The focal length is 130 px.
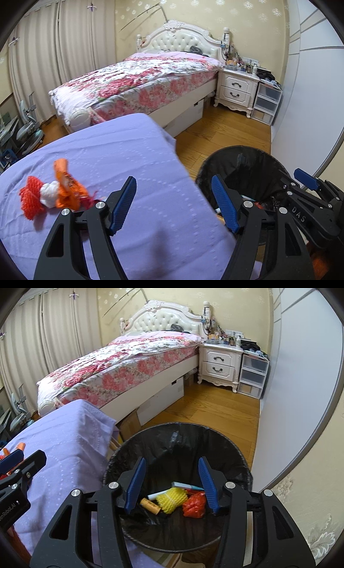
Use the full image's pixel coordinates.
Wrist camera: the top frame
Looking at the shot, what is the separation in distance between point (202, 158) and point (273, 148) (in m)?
0.729

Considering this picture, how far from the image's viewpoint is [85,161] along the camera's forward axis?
0.695 feet

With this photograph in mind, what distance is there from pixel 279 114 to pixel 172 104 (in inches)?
50.59

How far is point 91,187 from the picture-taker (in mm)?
171

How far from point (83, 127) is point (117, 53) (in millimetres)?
3027

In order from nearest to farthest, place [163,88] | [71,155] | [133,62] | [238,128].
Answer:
[71,155] < [163,88] < [238,128] < [133,62]

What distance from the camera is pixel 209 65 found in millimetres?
1186

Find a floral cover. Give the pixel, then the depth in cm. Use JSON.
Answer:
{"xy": [137, 86], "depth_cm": 63.5}

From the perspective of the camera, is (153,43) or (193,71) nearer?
(193,71)

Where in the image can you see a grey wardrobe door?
[312, 97]

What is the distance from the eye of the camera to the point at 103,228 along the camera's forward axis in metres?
0.052

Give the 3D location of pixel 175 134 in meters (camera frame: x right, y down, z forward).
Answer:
(0.017, -0.101, 1.236)

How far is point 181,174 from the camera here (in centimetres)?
19.2

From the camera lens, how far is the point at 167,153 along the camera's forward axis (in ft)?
0.733

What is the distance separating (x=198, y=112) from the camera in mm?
1400

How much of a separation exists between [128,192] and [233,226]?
8.0 cm

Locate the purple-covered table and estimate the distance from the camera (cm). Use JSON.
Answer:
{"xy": [112, 155], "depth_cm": 22.3}

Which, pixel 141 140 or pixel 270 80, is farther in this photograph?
pixel 270 80

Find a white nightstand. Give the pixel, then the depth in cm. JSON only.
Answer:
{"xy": [236, 90], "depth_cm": 141.6}

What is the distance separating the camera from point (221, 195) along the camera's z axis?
0.092 metres

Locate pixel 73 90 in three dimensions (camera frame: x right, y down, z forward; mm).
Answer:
(-654, -354, 625)
